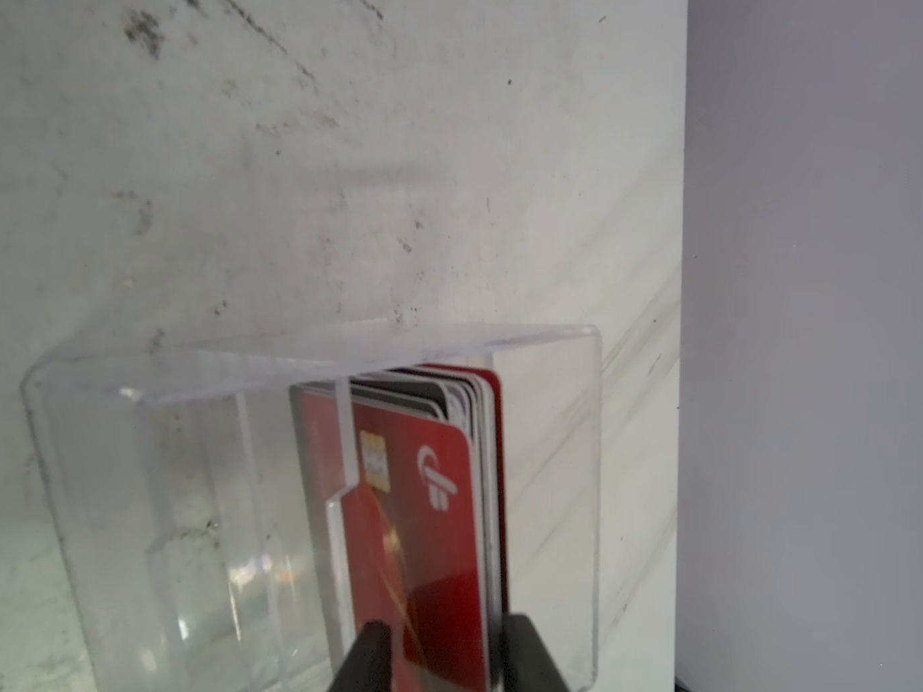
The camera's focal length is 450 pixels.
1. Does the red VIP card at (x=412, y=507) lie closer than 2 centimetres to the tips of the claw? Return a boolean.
False
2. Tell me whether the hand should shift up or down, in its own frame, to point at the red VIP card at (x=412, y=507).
Up
